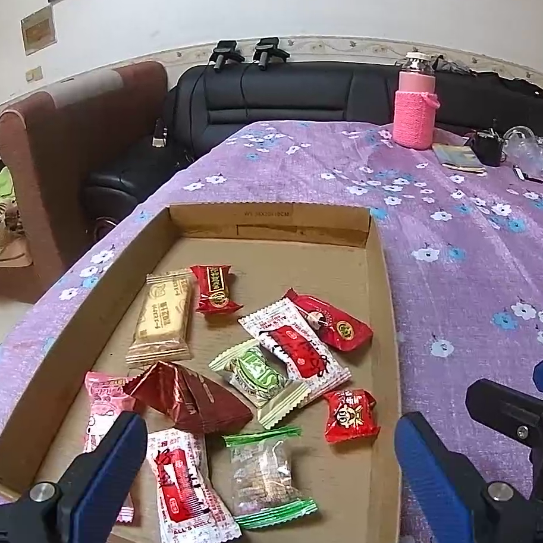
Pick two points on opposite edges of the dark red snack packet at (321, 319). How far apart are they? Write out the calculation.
True size ~ 5.3 cm
Opposite edges: (295, 305), (363, 343)
Size in pixels = sqrt((363 - 295)**2 + (343 - 305)**2) = 78 px
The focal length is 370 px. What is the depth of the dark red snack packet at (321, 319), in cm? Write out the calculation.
Distance = focal length * true size / size in pixels = 370 * 5.3 / 78 = 25.1 cm
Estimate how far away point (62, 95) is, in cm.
101.2
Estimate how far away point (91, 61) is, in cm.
159.8
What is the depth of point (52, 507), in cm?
6.4
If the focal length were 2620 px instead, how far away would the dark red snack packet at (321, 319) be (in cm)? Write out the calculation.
Distance = focal length * true size / size in pixels = 2620 * 5.3 / 78 = 178.0 cm
